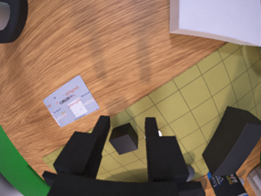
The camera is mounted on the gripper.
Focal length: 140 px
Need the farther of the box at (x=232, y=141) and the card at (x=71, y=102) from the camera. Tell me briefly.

The card.

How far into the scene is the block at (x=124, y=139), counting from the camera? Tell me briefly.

Somewhere near 166 mm.

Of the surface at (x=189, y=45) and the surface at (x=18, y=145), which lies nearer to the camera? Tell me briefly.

That's the surface at (x=189, y=45).

